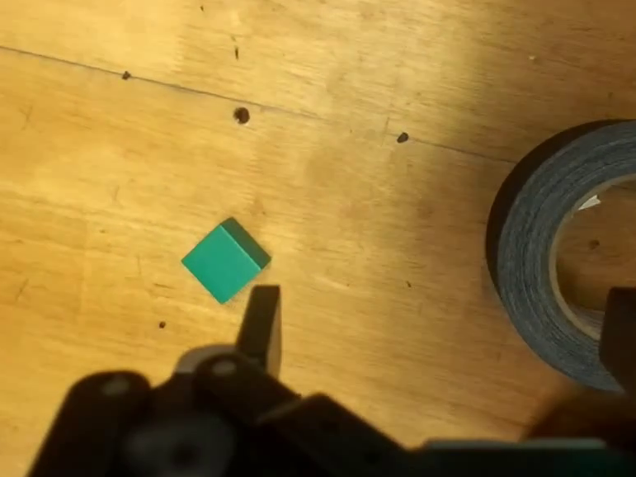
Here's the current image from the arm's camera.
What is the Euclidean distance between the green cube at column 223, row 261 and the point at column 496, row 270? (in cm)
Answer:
14.4
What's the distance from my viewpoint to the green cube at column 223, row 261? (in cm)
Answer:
33.2
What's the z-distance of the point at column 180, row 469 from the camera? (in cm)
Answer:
11.5
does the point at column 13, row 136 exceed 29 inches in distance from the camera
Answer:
no
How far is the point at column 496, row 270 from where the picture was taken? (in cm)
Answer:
29.3
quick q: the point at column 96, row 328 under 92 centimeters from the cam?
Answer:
yes
